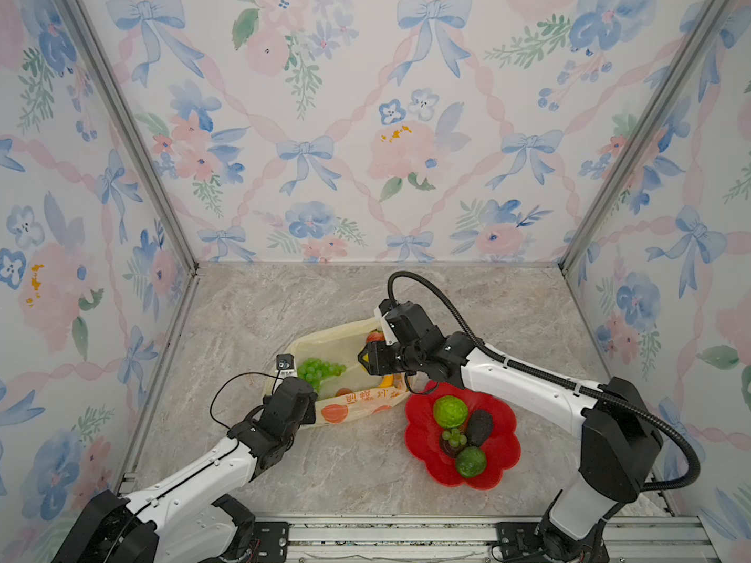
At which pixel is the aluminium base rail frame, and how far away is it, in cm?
(399, 556), 74.3 cm
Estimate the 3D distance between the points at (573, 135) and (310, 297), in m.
0.789
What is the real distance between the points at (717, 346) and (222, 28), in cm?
113.9
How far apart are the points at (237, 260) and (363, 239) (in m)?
0.409
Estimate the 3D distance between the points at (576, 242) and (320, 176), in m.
0.787
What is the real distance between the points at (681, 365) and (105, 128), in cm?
133.7
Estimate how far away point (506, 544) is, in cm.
74.9
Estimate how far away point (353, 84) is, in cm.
87.0
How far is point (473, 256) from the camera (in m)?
1.255
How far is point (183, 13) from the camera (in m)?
0.761
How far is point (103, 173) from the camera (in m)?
0.850
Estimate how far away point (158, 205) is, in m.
1.053
